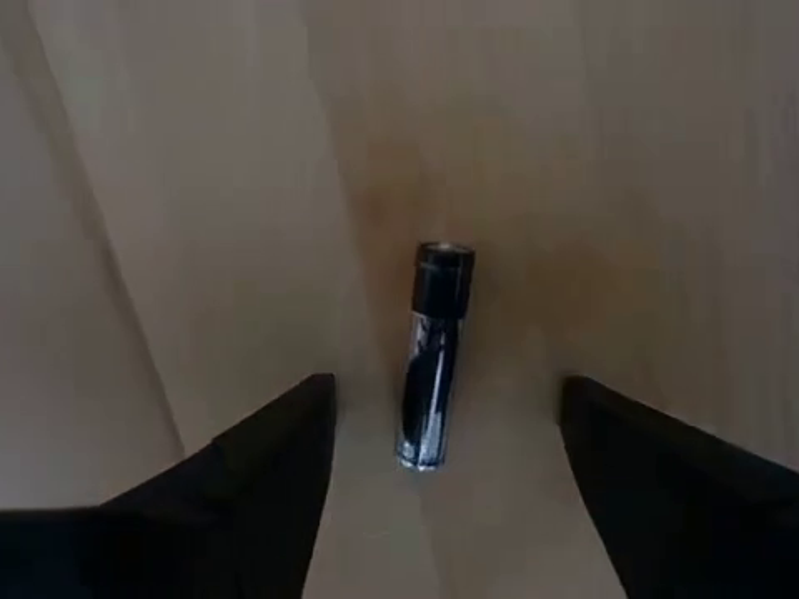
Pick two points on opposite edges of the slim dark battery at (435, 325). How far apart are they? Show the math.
Actual size: about 4.6 cm
Edge pixels: (418, 470), (446, 244)
Apparent size = sqrt((446 - 418)^2 + (470 - 244)^2) = 228 px
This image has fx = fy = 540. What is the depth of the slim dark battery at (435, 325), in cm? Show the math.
Depth = focal length * actual size / apparent size = 540 * 4.6 / 228 = 10.9 cm
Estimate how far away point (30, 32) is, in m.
0.09
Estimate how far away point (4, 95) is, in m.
0.10
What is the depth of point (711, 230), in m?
0.10
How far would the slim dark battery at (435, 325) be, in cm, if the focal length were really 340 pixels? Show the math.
Depth = focal length * actual size / apparent size = 340 * 4.6 / 228 = 6.9 cm
